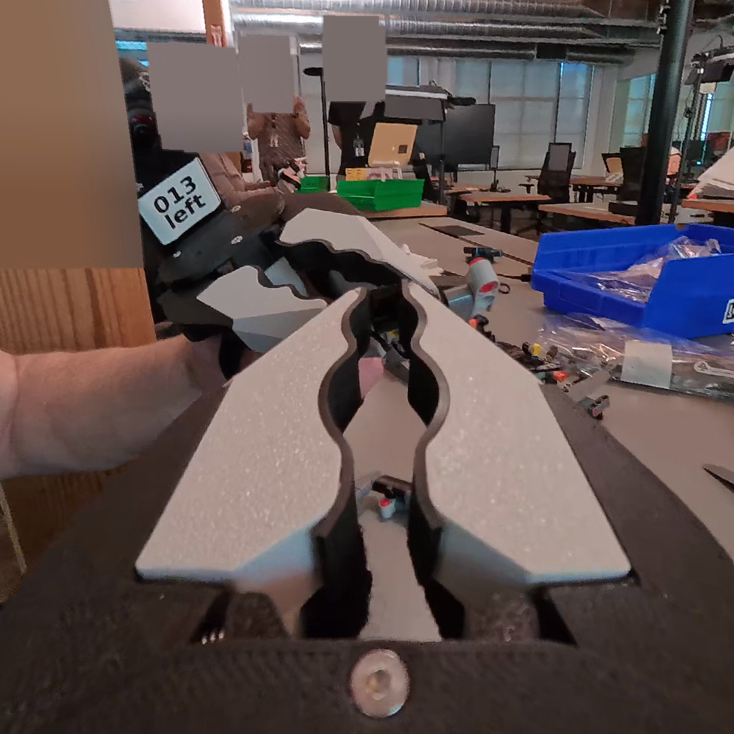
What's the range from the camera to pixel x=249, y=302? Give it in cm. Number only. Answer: 19.4
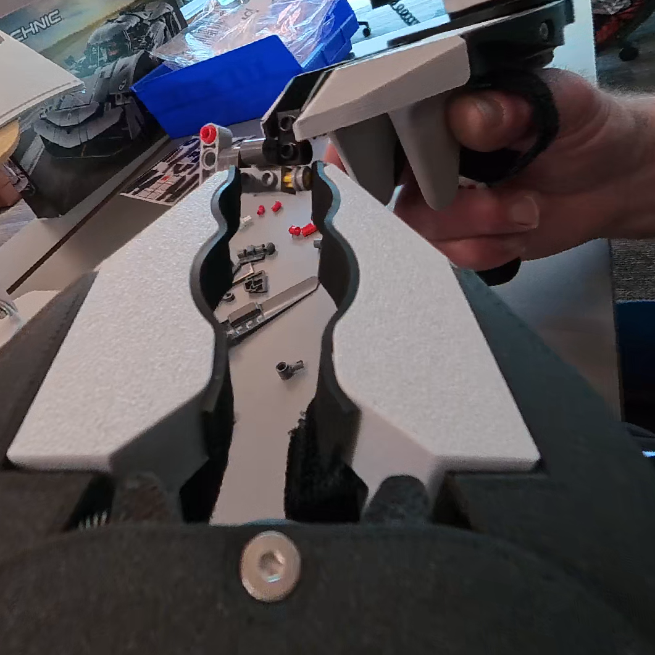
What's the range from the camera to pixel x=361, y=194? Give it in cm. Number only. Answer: 11.3
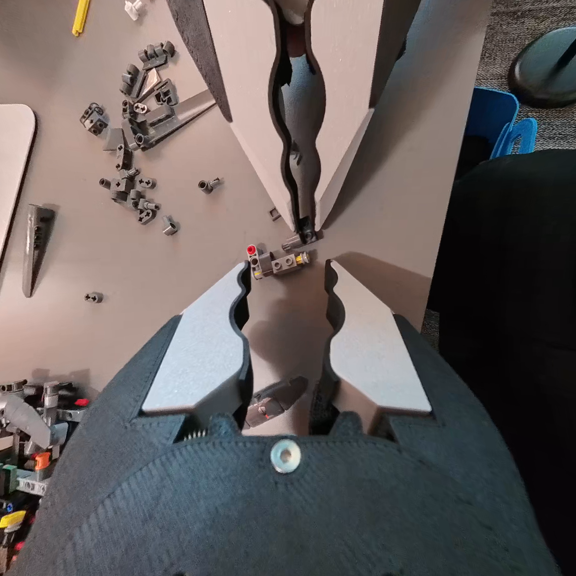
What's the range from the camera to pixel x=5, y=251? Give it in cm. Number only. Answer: 24.7
